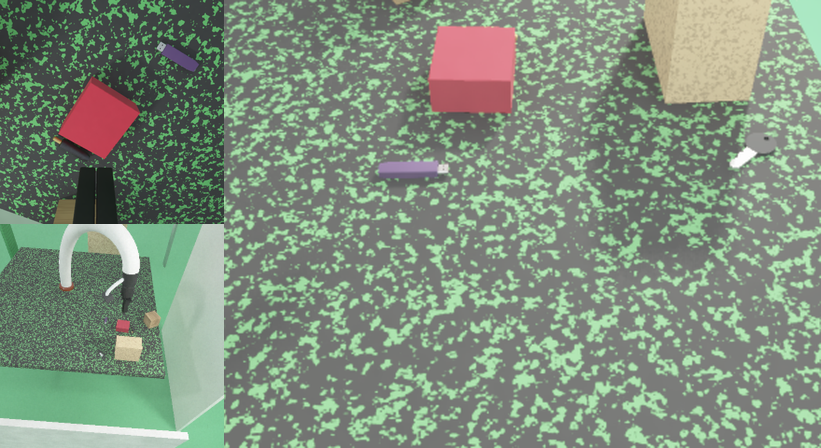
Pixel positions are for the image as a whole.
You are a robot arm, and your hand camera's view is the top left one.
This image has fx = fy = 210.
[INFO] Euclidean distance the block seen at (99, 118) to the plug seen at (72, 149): 0.06m.
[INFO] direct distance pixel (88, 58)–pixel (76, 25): 0.03m.
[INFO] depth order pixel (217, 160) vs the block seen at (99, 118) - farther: Pixel (217, 160).
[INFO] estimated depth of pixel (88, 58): 0.21m.
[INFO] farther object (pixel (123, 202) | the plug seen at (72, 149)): Pixel (123, 202).
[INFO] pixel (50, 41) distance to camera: 0.20m.
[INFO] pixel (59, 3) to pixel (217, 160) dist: 0.26m.
